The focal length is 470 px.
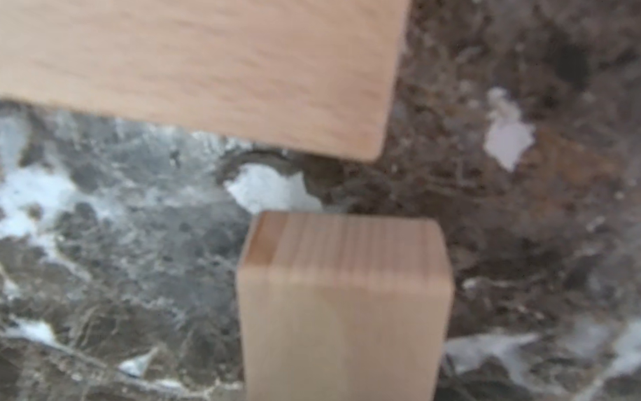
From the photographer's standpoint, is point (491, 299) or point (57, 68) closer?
point (57, 68)

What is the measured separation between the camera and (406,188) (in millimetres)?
79

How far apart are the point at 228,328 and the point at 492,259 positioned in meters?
0.055

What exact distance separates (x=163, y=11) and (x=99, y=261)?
5.9 cm

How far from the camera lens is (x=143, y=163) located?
0.083 metres

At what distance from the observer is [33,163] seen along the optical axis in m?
0.087

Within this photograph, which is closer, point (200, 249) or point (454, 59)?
point (454, 59)

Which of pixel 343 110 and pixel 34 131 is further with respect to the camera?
pixel 34 131

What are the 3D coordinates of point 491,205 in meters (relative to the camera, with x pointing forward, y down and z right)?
(0.079, 0.001, 0.029)

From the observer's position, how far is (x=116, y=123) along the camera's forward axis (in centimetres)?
8.0

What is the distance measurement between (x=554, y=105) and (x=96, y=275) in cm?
9.0

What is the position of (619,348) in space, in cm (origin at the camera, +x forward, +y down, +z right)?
(9.1, 2.6, 5.7)

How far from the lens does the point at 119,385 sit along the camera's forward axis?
11.6cm

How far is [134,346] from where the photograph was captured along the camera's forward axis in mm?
108

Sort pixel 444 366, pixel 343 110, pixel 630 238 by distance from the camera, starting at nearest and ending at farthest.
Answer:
pixel 343 110
pixel 630 238
pixel 444 366

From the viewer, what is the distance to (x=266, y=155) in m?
0.079

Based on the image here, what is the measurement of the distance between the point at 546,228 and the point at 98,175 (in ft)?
0.259

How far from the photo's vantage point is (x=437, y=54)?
0.067m

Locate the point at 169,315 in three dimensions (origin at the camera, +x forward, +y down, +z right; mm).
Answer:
(102, 22, -31)

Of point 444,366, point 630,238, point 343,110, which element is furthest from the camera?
point 444,366

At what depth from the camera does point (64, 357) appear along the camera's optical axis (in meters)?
0.113
